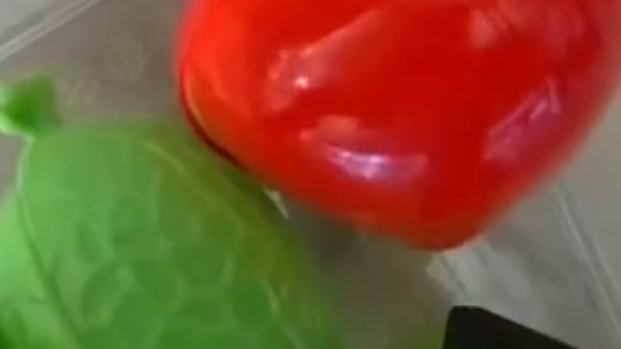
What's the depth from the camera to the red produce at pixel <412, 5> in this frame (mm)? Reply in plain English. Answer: 93 mm.
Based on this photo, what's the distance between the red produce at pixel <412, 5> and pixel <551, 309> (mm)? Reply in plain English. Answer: Roughly 94 mm.
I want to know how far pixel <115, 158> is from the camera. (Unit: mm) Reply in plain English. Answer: It's 100 mm away.
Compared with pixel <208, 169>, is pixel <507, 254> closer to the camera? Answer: No.
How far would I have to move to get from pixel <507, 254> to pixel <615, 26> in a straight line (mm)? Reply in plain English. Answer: Estimated: 67 mm.
